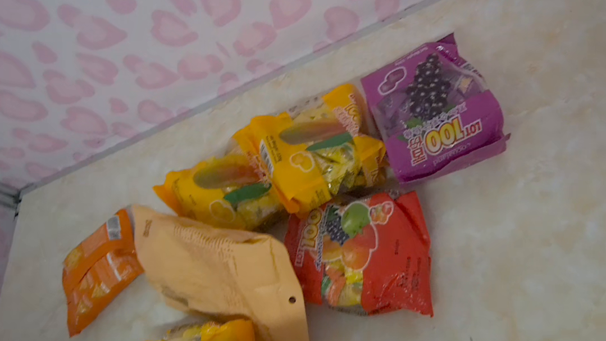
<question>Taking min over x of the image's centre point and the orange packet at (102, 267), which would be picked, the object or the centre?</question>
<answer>The object</answer>
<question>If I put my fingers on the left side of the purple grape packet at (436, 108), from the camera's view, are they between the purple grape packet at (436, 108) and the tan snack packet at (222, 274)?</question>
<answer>Yes</answer>
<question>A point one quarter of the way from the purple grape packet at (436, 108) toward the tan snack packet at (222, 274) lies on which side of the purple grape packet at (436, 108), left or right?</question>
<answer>Left</answer>
